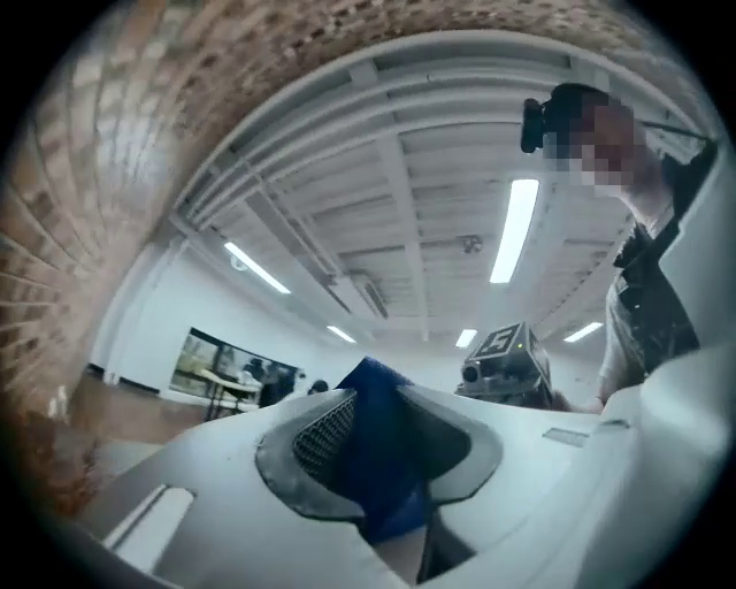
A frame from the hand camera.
- farther from camera: the surface at (324, 171) than the surface at (292, 382)? True or false?
- false
- If you measured straight from the surface at (247, 299) to the surface at (449, 283) with a ruler, what would you get? Round it. Spell it out.
- four hundred twenty-one centimetres
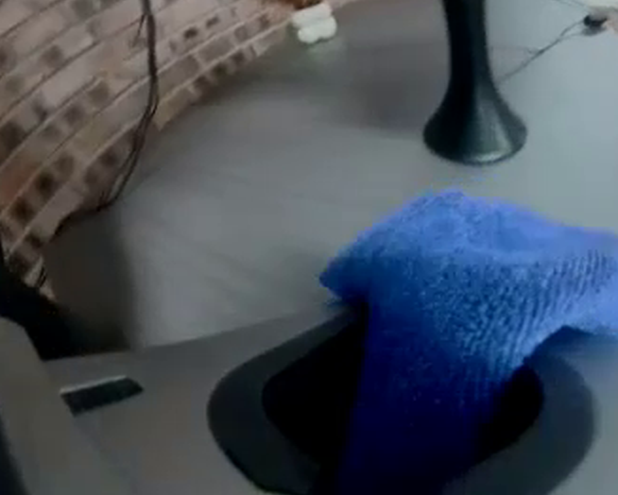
- farther from camera: the surface at (271, 80) than the surface at (339, 191)? True or false?
- true
- If you measured straight from the surface at (339, 191) to the surface at (286, 242) with a ruler, what would you get? Round it. Spell it out.
- six centimetres
